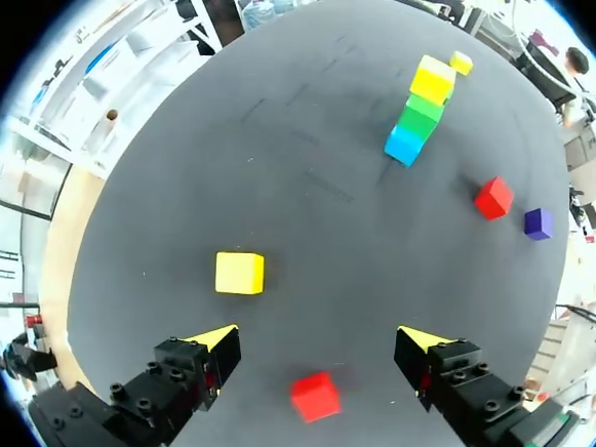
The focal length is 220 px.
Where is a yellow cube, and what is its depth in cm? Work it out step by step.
Pixel: (239, 271)
Opposite edges: (239, 252), (239, 293)
Size in the image = 293 - 252 = 41 px
Real size ≈ 3.0 cm
Distance from the camera = focal length * real size / size in the image = 220 * 3.0 / 41 = 16.1 cm
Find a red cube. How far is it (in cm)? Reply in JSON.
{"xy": [314, 394], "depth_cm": 13.6}
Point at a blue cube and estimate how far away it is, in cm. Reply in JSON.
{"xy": [403, 146], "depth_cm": 16.5}
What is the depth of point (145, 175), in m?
0.20
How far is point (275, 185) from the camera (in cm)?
18.7
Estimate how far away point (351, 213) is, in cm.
18.1
